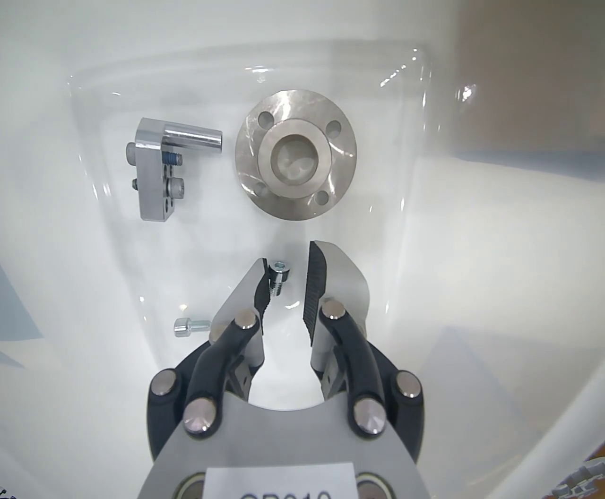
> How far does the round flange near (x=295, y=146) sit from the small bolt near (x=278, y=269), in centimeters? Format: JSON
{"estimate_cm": 6.5}
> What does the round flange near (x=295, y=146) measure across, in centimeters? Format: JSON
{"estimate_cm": 6.1}
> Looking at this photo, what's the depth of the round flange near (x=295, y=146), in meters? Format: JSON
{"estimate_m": 0.112}
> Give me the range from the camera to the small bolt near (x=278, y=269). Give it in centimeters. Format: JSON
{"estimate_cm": 12.8}
